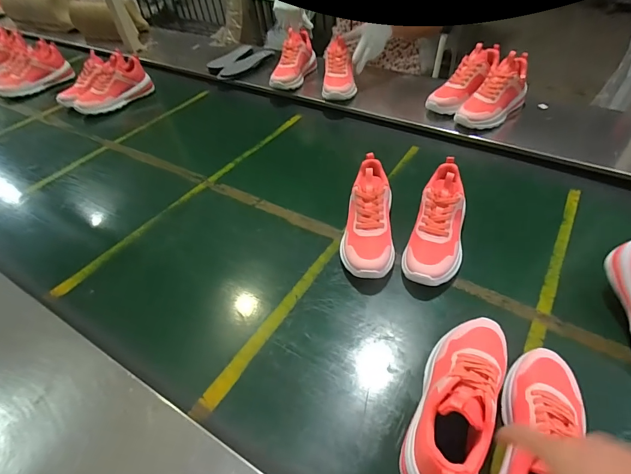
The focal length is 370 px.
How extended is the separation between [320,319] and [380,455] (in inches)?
7.88

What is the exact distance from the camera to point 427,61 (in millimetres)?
1318

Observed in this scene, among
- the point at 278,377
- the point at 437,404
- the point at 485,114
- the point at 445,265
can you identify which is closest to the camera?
the point at 437,404

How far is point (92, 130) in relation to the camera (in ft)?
3.579

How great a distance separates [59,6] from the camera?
1526 millimetres

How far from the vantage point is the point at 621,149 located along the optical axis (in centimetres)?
127.9

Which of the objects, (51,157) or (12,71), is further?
(12,71)

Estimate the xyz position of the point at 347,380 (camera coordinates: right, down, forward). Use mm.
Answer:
(45, 194, 498)

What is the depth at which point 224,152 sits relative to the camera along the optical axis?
1.482 m

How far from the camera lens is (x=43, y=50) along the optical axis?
122.9 cm

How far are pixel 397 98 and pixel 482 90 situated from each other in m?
0.410

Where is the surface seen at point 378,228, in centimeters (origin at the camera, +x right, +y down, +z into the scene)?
(10.6, -1.4, 60.1)

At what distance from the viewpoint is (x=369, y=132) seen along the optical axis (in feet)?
4.233

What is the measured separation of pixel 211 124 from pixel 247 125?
13.0cm

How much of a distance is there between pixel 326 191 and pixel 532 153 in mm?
723

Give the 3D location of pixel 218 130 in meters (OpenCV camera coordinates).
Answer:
(-0.360, -0.403, 1.429)

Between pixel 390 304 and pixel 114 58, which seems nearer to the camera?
pixel 390 304

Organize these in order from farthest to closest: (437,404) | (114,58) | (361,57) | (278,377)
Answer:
(114,58) > (361,57) > (278,377) > (437,404)

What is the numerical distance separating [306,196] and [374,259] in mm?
769

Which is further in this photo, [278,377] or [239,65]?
[239,65]

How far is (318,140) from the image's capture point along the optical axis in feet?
4.160

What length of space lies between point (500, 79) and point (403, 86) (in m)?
0.420

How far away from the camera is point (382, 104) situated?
1.194 m
